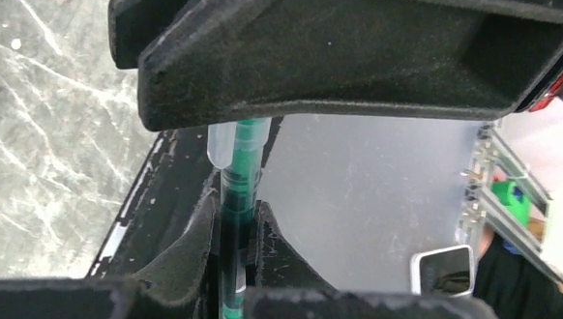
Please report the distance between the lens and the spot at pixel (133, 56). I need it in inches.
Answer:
2.8 in.
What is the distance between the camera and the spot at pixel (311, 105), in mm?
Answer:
77 mm.
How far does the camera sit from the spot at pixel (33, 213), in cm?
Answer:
31.3 cm.
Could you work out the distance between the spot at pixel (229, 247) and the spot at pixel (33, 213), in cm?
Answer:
28.2 cm.
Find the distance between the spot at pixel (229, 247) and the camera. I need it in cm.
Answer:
9.7 cm.
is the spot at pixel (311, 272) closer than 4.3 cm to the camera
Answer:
No.
